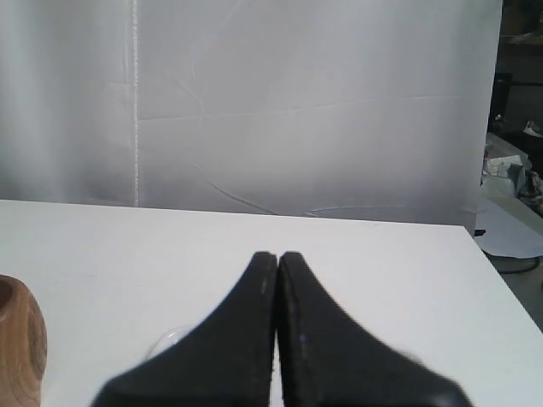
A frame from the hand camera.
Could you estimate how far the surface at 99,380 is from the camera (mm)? Roughly 389 millimeters.
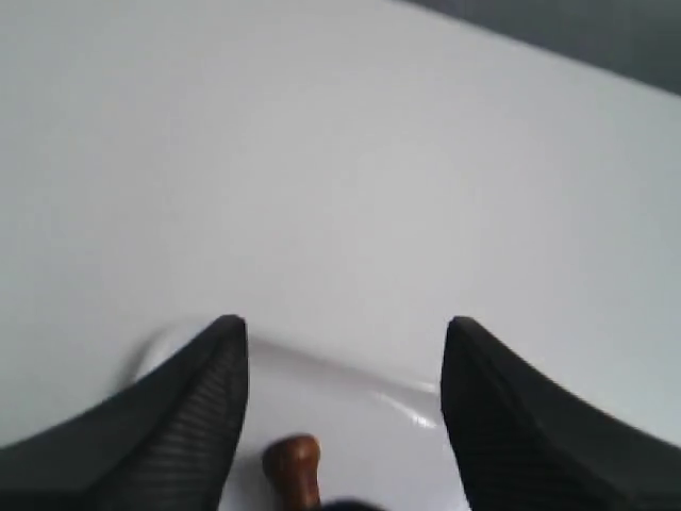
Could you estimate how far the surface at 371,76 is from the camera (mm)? Roughly 406 millimeters.
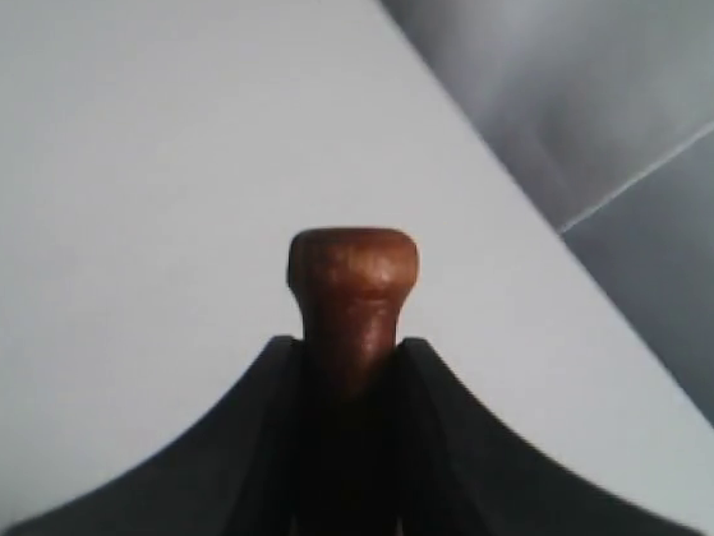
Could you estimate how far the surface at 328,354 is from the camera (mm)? Roughly 111 millimeters.
